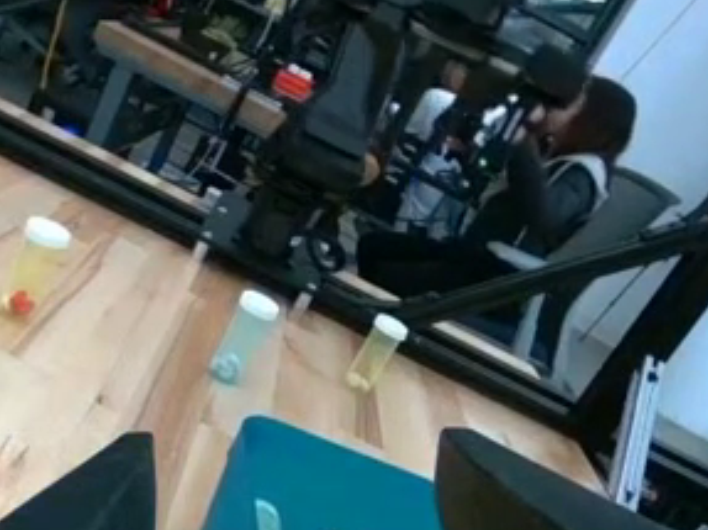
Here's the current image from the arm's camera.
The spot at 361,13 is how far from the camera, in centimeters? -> Depth: 59.8 cm.
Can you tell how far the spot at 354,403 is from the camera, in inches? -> I'd estimate 25.1 in.
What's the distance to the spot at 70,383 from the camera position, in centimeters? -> 44.9 cm, roughly.
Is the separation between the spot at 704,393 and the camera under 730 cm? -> yes
